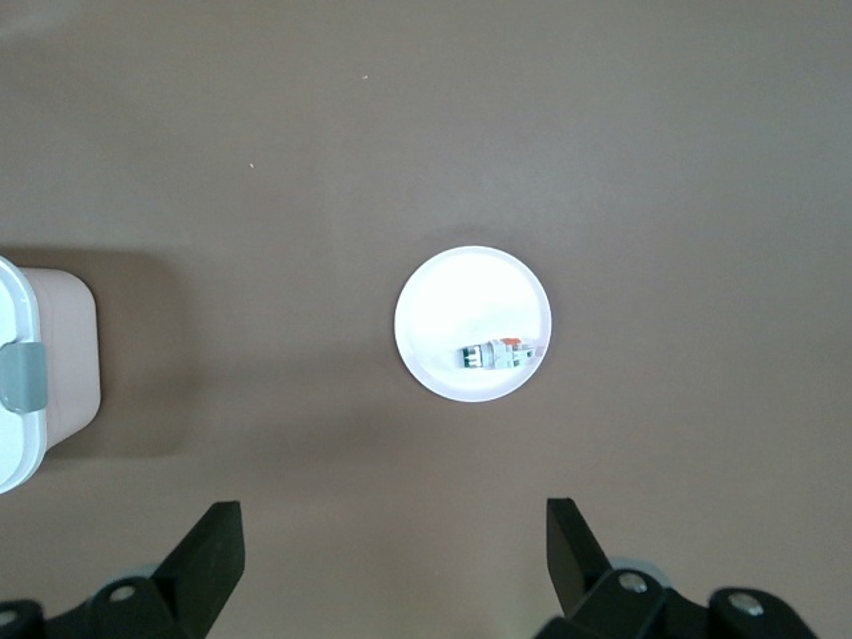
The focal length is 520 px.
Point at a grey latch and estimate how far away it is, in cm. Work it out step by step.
Location: (21, 360)
Edge pixels: (23, 342), (23, 413)
Size in pixels = 413 − 342 = 71 px
True size ≈ 6.5 cm
Depth = focal length × true size / size in pixels = 520 × 6.5 / 71 = 47.6 cm
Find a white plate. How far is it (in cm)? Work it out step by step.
Location: (474, 293)
Edge pixels: (472, 246), (472, 401)
Size in pixels = 401 − 246 = 155 px
True size ≈ 18.4 cm
Depth = focal length × true size / size in pixels = 520 × 18.4 / 155 = 61.7 cm
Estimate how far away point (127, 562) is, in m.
0.65
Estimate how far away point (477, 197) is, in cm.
61.0
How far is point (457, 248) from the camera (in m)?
0.60
